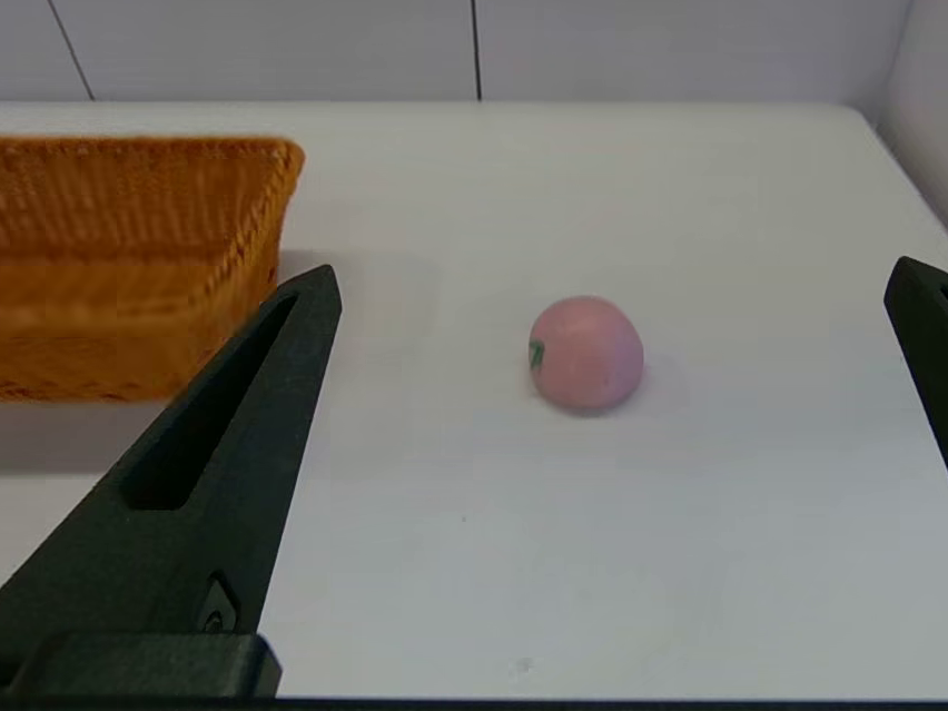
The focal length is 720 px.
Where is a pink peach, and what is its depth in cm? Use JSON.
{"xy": [586, 349], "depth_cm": 34.8}
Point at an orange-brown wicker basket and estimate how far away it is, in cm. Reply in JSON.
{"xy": [56, 255], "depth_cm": 48.6}
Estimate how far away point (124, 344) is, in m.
0.341
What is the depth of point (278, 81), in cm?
70.9
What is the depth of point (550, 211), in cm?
53.2
